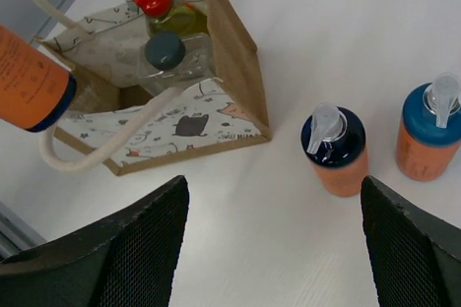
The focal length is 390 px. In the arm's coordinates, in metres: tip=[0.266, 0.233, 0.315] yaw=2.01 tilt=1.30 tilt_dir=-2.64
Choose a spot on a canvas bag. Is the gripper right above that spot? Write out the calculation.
Canvas bag: at (146, 140)
Where the gripper would land: (336, 257)
Gap right in the image ≈ -0.209 m
Gap up in the image ≈ 0.128 m
Image right, in the arm's axes = (cos(yaw), sin(yaw)) = (cos(2.01), sin(2.01)) = (-0.425, 0.905)
Image up, in the arm's axes = (-sin(yaw), cos(yaw)) = (-0.905, -0.425)
Move = gap right × image right + gap up × image up = -0.209 × (-0.425, 0.905) + 0.128 × (-0.905, -0.425) = (-0.027, -0.244) m
Goal = tip + move = (0.266, 0.233) + (-0.027, -0.244) = (0.239, -0.011) m
Length of the move = √((-0.027)² + (-0.244)²) = 0.245 m
Lined up (within 0.02 m)? 0.245 ≥ 0.02, so no
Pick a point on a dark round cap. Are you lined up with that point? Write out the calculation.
Dark round cap: at (165, 49)
Where the gripper would land: (336, 257)
Gap right in the image ≈ -0.128 m
Gap up in the image ≈ 0.162 m
Image right, in the arm's axes = (cos(yaw), sin(yaw)) = (cos(2.01), sin(2.01)) = (-0.425, 0.905)
Image up, in the arm's axes = (-sin(yaw), cos(yaw)) = (-0.905, -0.425)
Move = gap right × image right + gap up × image up = -0.128 × (-0.425, 0.905) + 0.162 × (-0.905, -0.425) = (-0.092, -0.185) m
Goal = tip + move = (0.266, 0.233) + (-0.092, -0.185) = (0.174, 0.048) m
Length of the move = √((-0.092)² + (-0.185)²) = 0.207 m
Lined up (within 0.02 m)? 0.207 ≥ 0.02, so no
